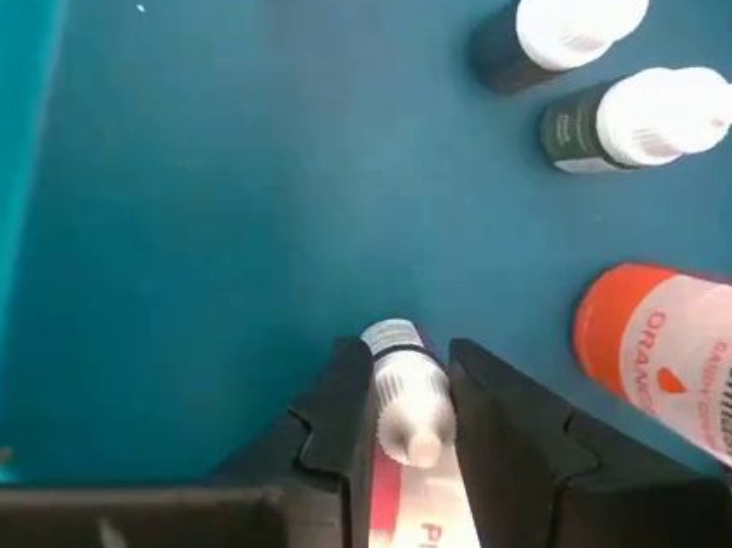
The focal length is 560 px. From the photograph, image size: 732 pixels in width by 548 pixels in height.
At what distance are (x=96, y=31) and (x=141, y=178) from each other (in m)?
0.032

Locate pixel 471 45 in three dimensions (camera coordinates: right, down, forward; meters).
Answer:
(0.024, -0.053, 0.128)

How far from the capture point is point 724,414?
0.323 feet

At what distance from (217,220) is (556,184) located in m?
0.081

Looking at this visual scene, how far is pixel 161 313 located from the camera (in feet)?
0.416

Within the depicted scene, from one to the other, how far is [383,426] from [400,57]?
81 mm

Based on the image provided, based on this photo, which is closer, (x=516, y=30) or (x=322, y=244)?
(x=516, y=30)

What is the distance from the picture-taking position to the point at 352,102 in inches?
4.97

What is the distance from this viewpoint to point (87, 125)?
4.63 inches

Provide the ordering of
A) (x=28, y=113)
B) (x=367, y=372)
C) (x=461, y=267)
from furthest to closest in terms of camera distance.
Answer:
(x=461, y=267)
(x=28, y=113)
(x=367, y=372)

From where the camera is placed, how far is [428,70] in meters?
0.128

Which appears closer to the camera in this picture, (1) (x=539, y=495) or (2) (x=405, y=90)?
(1) (x=539, y=495)

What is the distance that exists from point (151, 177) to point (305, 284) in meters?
0.042

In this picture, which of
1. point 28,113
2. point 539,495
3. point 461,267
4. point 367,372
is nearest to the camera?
point 539,495

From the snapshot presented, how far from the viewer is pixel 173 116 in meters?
0.120

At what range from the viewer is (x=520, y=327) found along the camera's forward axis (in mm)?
141

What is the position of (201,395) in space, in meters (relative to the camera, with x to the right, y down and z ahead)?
(-0.039, 0.028, 0.131)

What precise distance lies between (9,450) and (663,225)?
16.7 cm

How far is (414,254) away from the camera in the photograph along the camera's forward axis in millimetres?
134

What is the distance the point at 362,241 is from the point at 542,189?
4.6 centimetres

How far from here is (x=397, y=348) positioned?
0.112 meters

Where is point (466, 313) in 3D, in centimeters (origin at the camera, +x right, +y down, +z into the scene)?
(2.5, 1.0, 13.9)

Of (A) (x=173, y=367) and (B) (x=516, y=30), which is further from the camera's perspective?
(A) (x=173, y=367)
